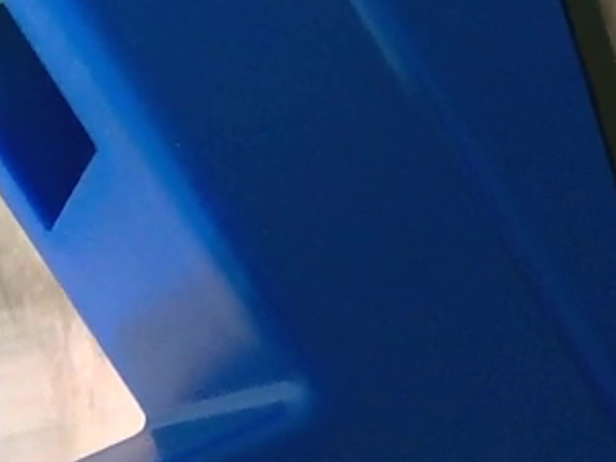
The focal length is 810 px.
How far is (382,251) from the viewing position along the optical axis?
7.0cm

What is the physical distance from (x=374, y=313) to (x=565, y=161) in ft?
0.081

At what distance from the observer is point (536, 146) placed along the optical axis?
77mm

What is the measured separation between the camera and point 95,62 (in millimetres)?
67

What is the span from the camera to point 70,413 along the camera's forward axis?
0.356 meters

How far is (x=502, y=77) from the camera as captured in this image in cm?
7.7

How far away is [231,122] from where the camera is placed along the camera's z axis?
67mm

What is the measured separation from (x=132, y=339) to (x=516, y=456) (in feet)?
0.147

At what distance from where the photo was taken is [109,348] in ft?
0.330

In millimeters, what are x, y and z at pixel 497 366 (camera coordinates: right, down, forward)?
(17, 12, 72)

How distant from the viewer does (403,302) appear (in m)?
0.070

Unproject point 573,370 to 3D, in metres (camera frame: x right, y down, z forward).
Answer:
(0.025, 0.013, 0.074)

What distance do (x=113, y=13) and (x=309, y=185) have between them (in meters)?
0.021

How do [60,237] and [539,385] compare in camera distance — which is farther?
[60,237]

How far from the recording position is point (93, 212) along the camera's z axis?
0.084 m

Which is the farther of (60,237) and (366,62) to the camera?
(60,237)

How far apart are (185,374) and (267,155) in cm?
2.8

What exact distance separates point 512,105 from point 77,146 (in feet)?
0.170

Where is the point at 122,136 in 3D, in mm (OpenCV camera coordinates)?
(-16, -8, 69)
